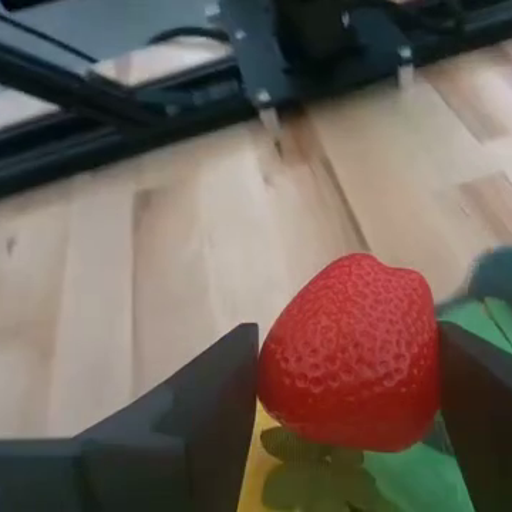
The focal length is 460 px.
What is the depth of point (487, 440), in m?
0.08
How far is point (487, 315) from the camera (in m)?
0.17
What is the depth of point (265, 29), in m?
0.40
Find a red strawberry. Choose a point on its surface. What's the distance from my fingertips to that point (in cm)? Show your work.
Where the fingertips would meet: at (349, 338), depth: about 10.9 cm
Red strawberry: at (347, 360), depth: about 9.1 cm
Forward = object depth - fingertip depth = 9.1 - 10.9 = -1.8 cm
Right of the fingertips: about -0.2 cm
Down from the fingertips: about 0.1 cm
Distance = sqrt(forward^2 + right^2 + down^2) = sqrt((-1.8)^2 + (-0.2)^2 + 0.1^2) = 1.8 cm
